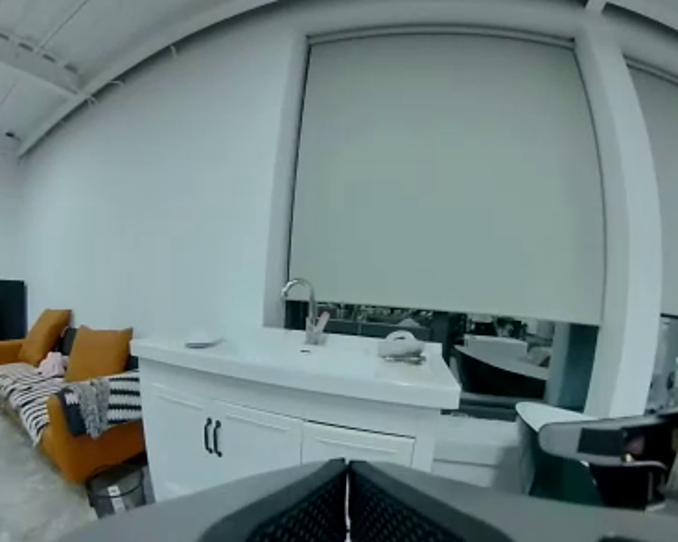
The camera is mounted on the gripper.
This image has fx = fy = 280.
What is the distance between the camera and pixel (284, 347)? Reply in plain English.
From the lens, pixel (284, 347) is about 105 cm away.
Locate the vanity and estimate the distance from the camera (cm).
(280, 397), 68 cm
